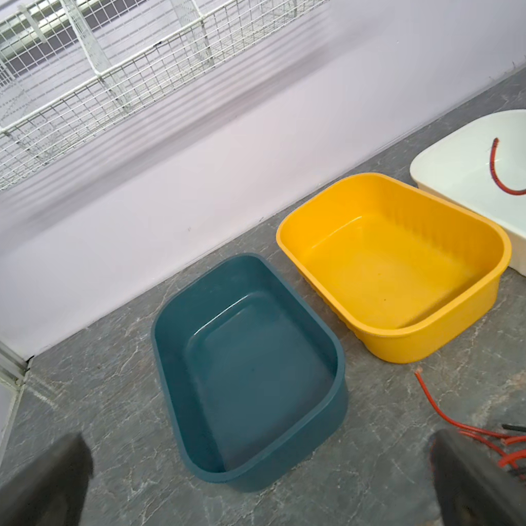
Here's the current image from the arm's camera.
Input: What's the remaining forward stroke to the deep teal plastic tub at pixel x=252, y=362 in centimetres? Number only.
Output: 25.2
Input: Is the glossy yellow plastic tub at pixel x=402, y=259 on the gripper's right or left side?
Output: right
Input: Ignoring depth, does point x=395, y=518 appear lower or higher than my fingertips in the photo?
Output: lower
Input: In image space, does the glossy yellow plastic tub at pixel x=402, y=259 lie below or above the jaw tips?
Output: above
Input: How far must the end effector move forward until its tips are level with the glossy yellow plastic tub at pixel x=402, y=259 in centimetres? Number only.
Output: 31.2
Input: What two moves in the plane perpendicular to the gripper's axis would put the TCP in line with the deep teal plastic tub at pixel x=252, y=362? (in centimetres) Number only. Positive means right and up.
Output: [+0.3, -20.1]
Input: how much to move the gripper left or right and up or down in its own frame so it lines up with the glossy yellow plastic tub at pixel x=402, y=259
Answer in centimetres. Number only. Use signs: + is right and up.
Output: [+18.6, -10.5]
